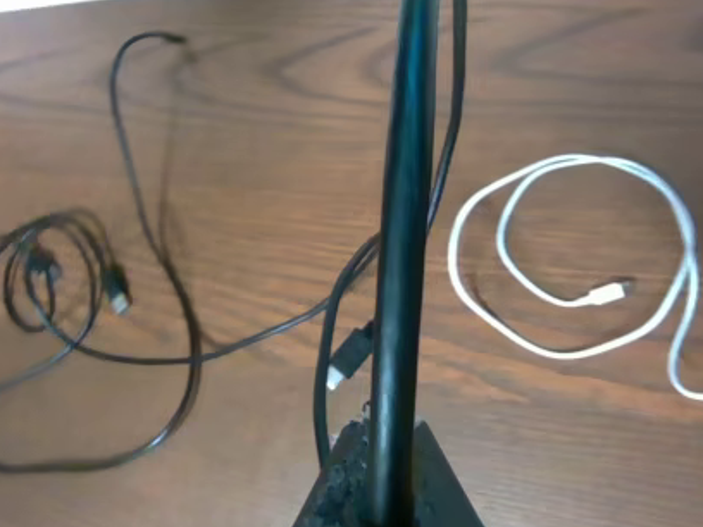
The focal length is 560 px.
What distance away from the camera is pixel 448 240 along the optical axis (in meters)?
0.389

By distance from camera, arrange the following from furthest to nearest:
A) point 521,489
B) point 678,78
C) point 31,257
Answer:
point 31,257 > point 678,78 > point 521,489

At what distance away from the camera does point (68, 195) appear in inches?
21.28

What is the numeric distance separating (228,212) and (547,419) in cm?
29.1

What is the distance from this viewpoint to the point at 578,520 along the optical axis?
308mm

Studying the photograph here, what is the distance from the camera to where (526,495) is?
0.321m

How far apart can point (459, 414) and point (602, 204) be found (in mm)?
165

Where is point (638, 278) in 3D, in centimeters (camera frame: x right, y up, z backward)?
(17.7, -0.9, -33.7)

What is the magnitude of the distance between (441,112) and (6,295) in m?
0.428

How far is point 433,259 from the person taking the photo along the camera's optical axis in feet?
1.276

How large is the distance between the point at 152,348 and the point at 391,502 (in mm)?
418

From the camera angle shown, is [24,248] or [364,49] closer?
[364,49]

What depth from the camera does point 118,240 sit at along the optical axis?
50.0 centimetres

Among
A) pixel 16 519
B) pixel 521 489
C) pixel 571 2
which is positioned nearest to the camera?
pixel 521 489

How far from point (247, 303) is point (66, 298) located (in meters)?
0.184

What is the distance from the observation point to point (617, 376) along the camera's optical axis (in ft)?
1.061

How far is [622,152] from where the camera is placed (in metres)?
0.364

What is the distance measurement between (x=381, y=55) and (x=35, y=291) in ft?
1.222

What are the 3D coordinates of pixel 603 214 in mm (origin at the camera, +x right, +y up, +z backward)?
(164, 32, -356)

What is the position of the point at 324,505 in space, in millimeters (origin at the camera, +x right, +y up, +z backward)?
(-3, -29, -66)

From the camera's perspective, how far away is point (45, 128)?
0.584m

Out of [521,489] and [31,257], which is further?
[31,257]

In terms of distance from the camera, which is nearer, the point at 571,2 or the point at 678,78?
the point at 678,78
